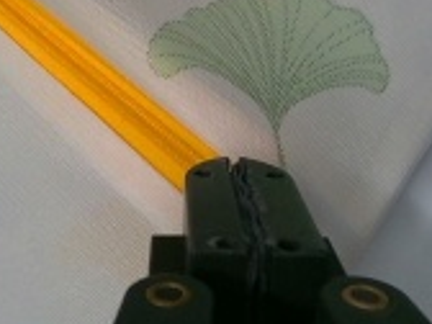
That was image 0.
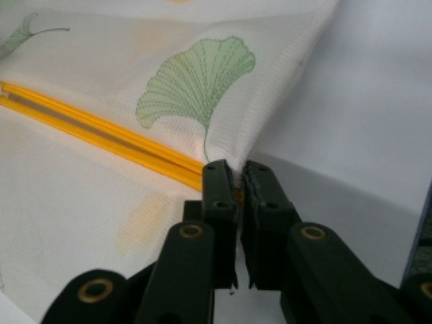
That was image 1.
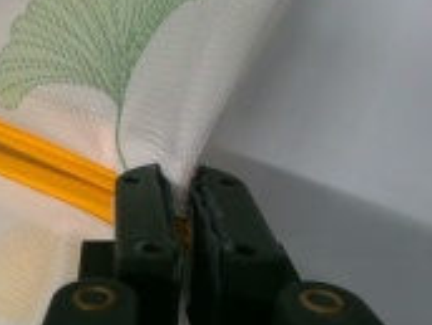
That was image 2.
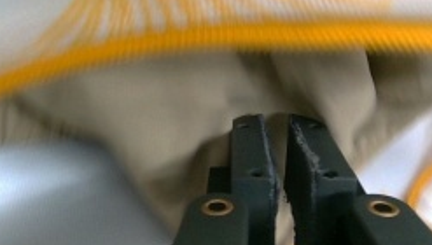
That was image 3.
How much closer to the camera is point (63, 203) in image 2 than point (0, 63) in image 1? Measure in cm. 8.1
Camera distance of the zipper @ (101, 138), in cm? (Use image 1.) 13.8
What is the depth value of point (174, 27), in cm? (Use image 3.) 9.2
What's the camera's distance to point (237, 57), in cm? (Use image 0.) 15.1
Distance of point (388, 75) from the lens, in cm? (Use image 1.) 10.8
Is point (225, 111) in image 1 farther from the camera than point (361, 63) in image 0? no
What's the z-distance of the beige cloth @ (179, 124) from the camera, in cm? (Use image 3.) 10.8
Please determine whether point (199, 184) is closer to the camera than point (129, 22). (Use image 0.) yes
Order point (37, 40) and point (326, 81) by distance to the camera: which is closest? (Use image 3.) point (37, 40)
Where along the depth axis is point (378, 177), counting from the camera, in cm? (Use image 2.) 11.0
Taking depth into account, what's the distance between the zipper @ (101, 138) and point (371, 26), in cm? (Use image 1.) 12.4
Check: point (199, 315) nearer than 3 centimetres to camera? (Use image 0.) no
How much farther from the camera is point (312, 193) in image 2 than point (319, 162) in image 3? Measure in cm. 2.9
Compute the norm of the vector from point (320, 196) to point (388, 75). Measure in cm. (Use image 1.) 5.1
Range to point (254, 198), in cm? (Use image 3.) 7.9
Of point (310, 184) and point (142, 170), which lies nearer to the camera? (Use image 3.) point (310, 184)
